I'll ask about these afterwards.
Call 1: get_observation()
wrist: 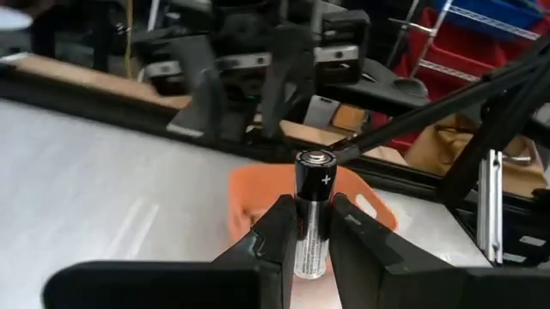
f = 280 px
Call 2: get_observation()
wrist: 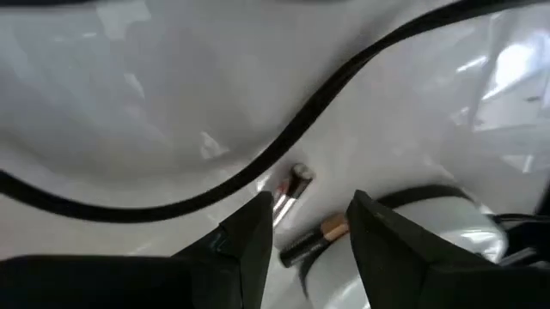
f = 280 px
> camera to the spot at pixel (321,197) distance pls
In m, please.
0.139
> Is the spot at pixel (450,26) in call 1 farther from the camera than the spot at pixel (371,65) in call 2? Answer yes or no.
yes
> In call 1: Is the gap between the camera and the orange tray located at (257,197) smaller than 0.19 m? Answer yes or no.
no
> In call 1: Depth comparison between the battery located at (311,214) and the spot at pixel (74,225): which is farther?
spot at pixel (74,225)
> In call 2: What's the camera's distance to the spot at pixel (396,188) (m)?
0.150
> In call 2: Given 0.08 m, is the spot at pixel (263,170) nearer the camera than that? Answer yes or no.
no
